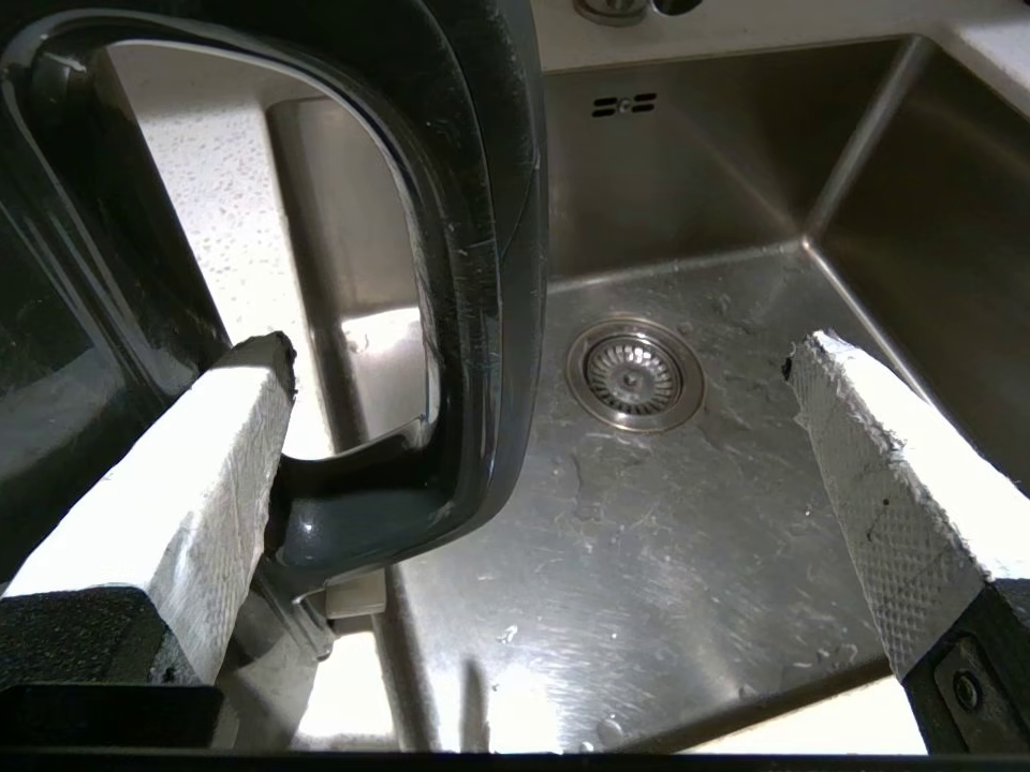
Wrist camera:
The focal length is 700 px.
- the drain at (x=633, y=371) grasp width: 0.118 metres
